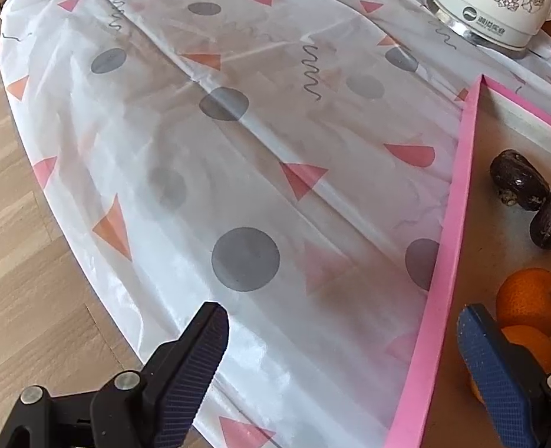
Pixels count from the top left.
Q1. Distance of the point at (194, 70) from camera < 12 cm? Write 1 for yes and 0 for no.
A1. 0

Q2. What distance is the point at (75, 104) from the camera at?
A2. 20.8 cm

Q3. Give me the range from the camera to the point at (380, 47).
A3. 28.0 cm

Q4. How much distance separates the camera from the point at (296, 135)?
A4. 20.7 cm

Q5. What's the straight distance from the point at (380, 47) over to the point at (75, 104)?
A5. 24.9 cm

Q6. What depth does the camera see the point at (495, 413) at?
A6. 7.1 cm

